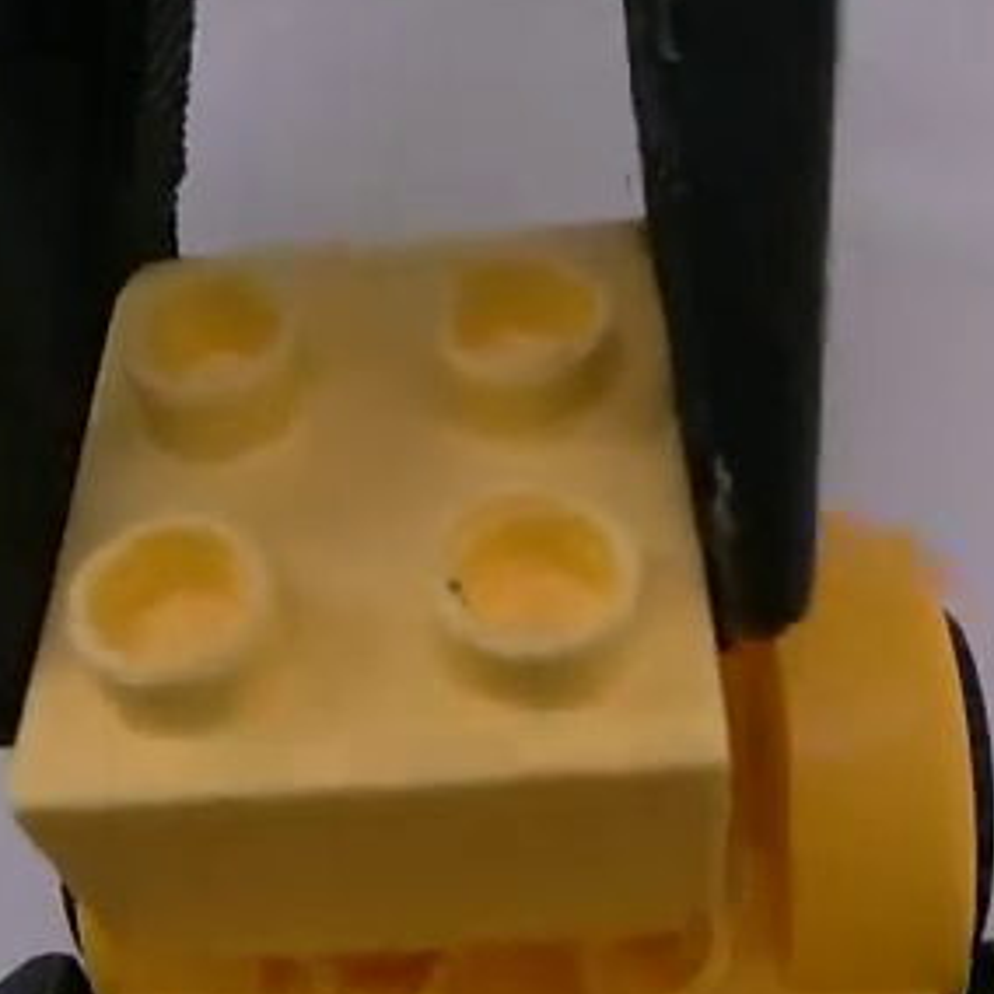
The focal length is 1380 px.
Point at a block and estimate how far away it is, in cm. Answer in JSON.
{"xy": [372, 687], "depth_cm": 6.4}
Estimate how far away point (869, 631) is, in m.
0.085
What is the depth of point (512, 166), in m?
0.175
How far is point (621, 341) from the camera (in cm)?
7.4
